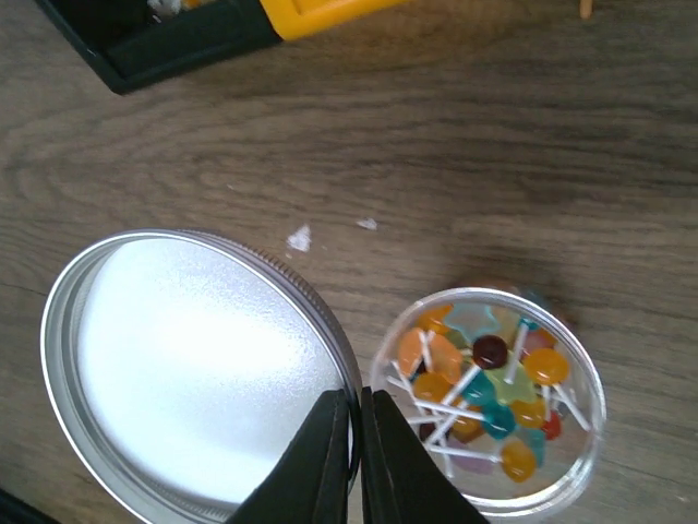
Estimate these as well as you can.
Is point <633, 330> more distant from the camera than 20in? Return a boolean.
false
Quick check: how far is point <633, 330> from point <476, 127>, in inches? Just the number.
4.5
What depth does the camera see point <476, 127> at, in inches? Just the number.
8.1
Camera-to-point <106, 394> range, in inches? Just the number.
5.2
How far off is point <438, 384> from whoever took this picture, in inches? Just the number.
7.0
